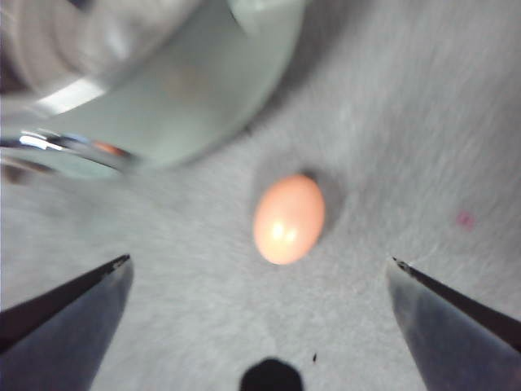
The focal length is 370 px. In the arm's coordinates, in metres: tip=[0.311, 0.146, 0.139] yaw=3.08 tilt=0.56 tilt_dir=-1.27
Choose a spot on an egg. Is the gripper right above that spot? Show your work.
Egg: pixel (289, 218)
Going straight down, the gripper lands at: (300, 259)
Error right in the picture ~ -0.005 m
Error up in the picture ~ 0.025 m
Picture right, in the arm's axes = (cos(yaw), sin(yaw)) = (cos(3.08), sin(3.08)) = (-0.998, 0.062)
Picture up, in the arm's axes = (-sin(yaw), cos(yaw)) = (-0.062, -0.998)
Move = error right * picture right + error up * picture up = -0.005 * (-0.998, 0.062) + 0.025 * (-0.062, -0.998) = (0.003, -0.025) m
Target = tip + move = (0.311, 0.146) + (0.003, -0.025) = (0.314, 0.121) m
Length of the move = sqrt(0.003**2 + (-0.025)**2) = 0.025 m
Lined up (within 0.02 m)? 0.025 >= 0.02, so no
